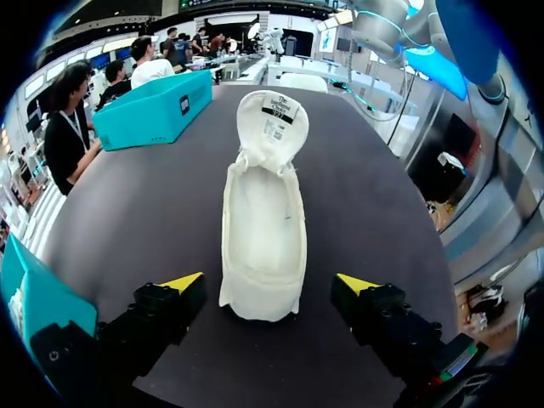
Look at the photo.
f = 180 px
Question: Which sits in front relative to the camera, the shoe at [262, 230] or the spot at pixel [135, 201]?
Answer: shoe at [262, 230]

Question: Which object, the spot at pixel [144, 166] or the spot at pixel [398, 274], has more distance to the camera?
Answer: spot at pixel [144, 166]

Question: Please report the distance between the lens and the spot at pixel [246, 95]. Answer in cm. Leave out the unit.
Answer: 15.0

